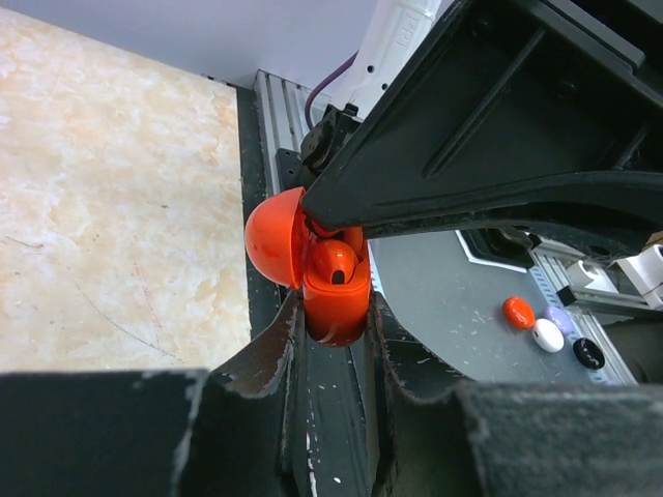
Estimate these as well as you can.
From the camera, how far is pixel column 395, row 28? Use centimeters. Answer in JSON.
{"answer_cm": 37.9}
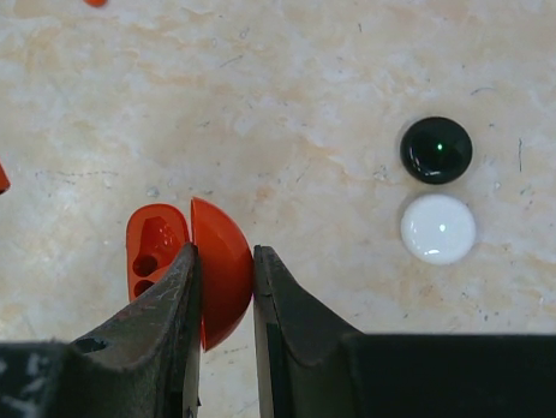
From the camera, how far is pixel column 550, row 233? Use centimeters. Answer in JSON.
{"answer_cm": 34.4}
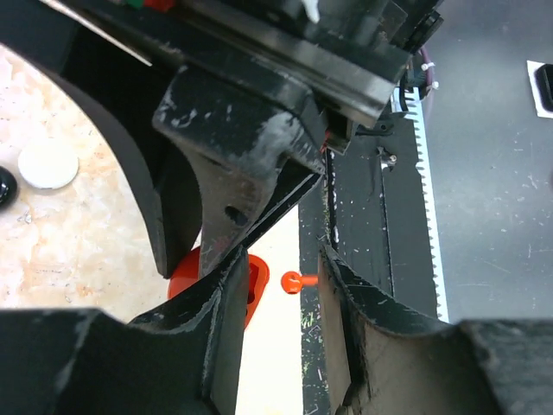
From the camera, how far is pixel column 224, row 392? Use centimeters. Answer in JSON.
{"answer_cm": 9.2}
